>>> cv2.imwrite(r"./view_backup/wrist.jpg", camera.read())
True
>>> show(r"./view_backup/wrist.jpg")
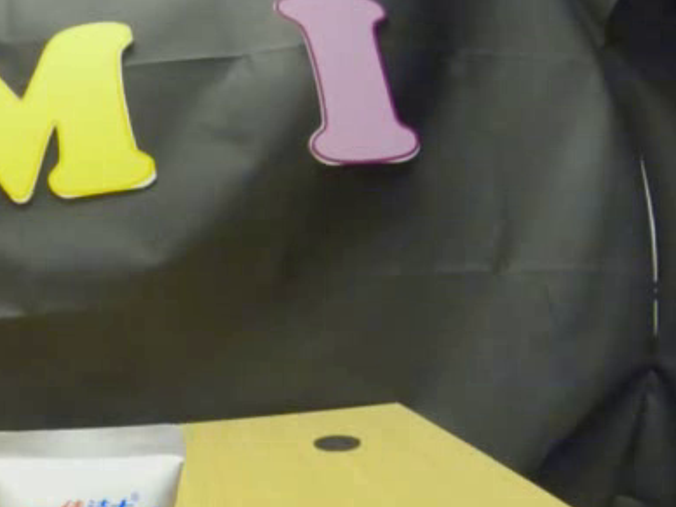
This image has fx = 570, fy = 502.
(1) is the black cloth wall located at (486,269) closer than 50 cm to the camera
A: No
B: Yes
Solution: A
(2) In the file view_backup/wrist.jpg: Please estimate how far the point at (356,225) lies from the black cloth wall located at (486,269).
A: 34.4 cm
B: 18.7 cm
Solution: B
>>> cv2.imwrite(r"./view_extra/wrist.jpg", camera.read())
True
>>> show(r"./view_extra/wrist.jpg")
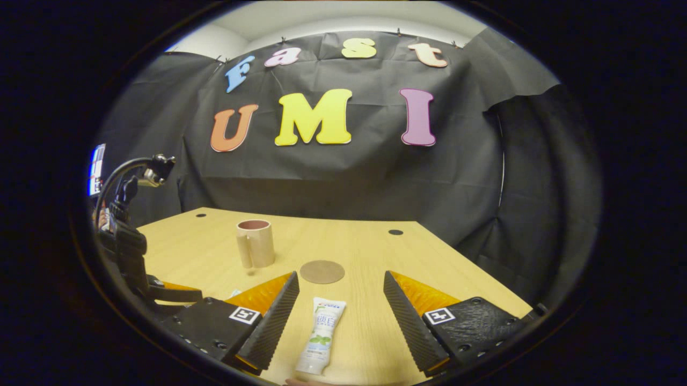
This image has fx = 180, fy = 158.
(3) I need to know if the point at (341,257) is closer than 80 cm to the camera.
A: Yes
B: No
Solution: A
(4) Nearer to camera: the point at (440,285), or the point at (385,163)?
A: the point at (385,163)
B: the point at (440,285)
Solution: B
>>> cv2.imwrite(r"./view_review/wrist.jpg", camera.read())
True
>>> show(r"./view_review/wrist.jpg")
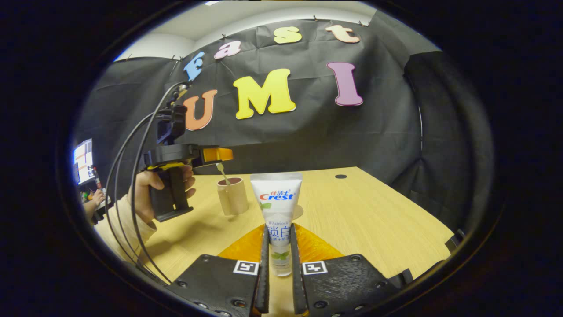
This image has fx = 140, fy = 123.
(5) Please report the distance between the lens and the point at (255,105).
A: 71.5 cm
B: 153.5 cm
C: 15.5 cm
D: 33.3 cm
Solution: A
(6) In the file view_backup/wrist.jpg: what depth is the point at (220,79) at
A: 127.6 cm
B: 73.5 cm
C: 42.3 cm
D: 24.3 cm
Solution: B
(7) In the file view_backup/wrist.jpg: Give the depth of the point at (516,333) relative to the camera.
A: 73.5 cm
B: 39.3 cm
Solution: A
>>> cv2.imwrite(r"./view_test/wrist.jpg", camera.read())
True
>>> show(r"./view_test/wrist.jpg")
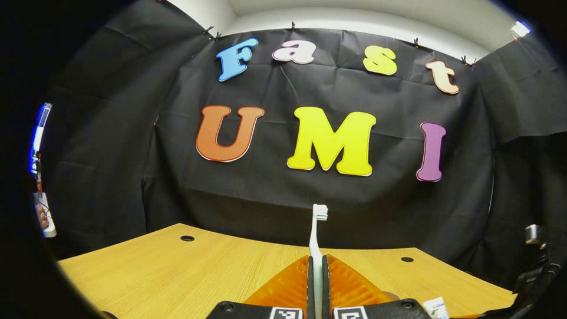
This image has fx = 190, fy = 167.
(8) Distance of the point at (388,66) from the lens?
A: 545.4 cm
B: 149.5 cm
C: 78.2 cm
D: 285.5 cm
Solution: C
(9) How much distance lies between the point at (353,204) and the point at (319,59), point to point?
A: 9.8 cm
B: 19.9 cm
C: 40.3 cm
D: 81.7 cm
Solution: D
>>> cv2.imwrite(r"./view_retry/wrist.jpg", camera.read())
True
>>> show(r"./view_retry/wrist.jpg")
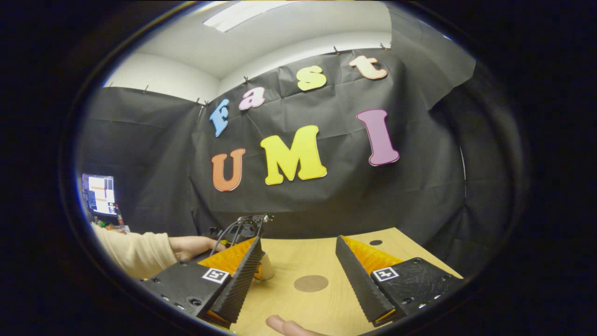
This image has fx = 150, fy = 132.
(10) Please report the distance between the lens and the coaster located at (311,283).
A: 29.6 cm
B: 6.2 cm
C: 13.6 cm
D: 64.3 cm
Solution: A
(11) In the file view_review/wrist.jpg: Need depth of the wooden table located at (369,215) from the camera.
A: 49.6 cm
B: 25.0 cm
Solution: B
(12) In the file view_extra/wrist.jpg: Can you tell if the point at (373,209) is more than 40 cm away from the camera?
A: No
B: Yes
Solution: B
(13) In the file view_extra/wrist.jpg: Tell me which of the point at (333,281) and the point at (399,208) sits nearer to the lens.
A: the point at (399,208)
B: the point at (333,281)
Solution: B
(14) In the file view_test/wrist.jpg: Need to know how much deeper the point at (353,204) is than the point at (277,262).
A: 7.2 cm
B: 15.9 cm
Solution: B
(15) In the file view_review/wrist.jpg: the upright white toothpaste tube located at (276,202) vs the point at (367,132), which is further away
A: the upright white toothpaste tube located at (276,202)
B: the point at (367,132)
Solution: B
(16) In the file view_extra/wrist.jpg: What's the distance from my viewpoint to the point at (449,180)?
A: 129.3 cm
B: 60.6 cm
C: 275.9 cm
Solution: B
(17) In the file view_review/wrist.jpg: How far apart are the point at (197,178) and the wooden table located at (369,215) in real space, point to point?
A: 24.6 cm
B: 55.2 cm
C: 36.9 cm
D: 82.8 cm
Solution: D
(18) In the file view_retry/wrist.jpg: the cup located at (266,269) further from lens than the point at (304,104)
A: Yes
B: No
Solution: B
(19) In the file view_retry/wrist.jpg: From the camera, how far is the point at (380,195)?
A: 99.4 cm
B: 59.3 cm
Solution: B
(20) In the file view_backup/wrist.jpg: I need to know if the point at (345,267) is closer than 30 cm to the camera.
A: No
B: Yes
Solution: A
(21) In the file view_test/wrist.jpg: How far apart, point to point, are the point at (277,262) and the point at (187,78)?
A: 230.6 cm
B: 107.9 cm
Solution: B
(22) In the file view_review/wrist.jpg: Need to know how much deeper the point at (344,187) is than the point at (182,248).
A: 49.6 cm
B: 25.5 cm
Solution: B
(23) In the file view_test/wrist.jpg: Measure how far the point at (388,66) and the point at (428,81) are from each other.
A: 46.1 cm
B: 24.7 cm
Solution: B
